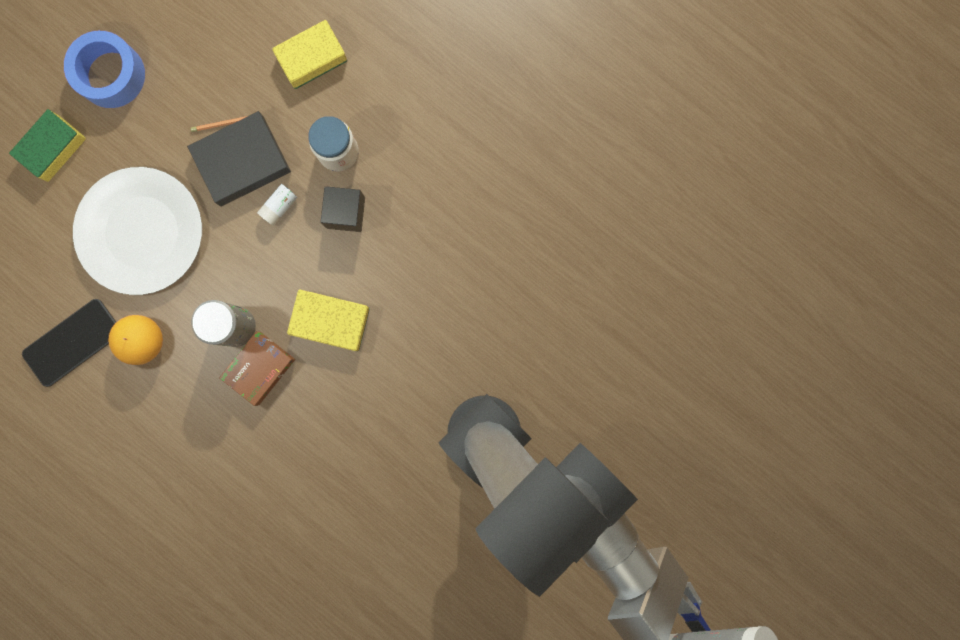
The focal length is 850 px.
> Can you tell how far the jar located at <333, 143> is from the camera? [centimeters]
130
> Between the box located at <257, 368> and the jar located at <333, 143>, what's the distance? [centimeters]
37
> Need depth of the box located at <257, 368> from the camera. [centimeters]
134
> Find the distance between the point at <329, 137> and the camera. [centimeters]
130
> Find the depth of the plate located at <137, 230>. [centimeters]
138
> what is distance of the point at <768, 585> to the camera
[centimeters]
135
> So how far away from us is the point at <91, 234> in this picture? [centimeters]
137
